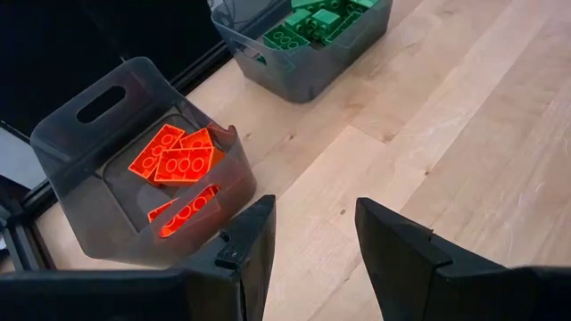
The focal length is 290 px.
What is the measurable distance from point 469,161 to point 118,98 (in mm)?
375

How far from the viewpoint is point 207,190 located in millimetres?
233

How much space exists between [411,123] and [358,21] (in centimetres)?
12.0

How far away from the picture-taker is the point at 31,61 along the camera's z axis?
3.389 feet

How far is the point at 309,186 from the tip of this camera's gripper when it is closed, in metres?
0.168

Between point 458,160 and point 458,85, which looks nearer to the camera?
point 458,160

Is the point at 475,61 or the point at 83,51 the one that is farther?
the point at 83,51

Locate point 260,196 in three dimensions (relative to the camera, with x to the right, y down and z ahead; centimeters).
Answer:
(-2.7, 3.2, 28.3)

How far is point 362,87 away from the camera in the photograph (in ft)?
1.073

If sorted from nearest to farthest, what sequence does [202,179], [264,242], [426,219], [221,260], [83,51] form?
[221,260], [264,242], [202,179], [426,219], [83,51]

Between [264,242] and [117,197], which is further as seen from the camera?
[117,197]

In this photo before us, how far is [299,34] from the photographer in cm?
35.1

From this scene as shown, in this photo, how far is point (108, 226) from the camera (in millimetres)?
265

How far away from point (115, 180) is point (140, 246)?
161 millimetres

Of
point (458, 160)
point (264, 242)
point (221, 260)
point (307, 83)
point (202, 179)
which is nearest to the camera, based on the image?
point (221, 260)

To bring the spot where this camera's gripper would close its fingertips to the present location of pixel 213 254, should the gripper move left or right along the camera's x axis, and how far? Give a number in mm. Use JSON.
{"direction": "left", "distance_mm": 27}

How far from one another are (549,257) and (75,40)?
140.9 cm

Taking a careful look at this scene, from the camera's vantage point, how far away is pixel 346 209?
0.846 ft

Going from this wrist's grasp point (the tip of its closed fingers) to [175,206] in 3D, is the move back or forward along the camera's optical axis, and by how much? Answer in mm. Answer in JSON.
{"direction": "forward", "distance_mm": 96}

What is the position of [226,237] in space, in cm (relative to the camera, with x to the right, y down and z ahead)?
(-1.6, 1.9, 7.3)

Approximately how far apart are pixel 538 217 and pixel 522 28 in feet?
0.758

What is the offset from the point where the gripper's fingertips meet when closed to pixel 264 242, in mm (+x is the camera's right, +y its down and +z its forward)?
(-17, 4, -24)

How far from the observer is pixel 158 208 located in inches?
11.69

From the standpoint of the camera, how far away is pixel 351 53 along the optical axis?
1.071 feet

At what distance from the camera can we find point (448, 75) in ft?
1.024

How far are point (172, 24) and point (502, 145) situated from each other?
143.2cm

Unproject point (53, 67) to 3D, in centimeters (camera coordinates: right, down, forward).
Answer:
(-88.5, -36.4, 107.7)
